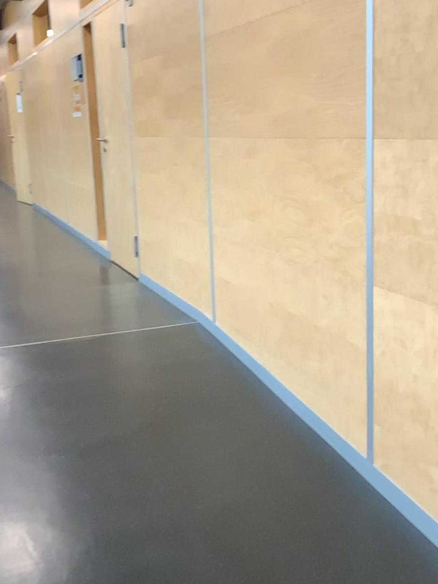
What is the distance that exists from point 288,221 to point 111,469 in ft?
3.95

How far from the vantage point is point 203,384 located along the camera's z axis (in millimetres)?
3684

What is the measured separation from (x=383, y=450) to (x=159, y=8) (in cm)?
300

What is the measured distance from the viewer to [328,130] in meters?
2.84

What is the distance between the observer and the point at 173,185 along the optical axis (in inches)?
180

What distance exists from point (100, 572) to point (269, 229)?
163 cm

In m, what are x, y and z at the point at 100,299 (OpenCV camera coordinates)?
(-0.75, 0.05, 4.94)

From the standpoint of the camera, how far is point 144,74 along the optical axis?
4843 millimetres

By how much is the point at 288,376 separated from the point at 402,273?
101 centimetres

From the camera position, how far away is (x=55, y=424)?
3.28 m

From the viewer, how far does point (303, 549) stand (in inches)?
96.2

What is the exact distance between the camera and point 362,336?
2713mm

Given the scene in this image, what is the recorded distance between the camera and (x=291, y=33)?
3.00 meters

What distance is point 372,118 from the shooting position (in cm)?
254

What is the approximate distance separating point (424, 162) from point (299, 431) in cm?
134

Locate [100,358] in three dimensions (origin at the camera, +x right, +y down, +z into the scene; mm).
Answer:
(-611, 340, 4028)

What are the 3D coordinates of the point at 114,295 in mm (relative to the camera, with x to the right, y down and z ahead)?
(-655, 23, 4922)
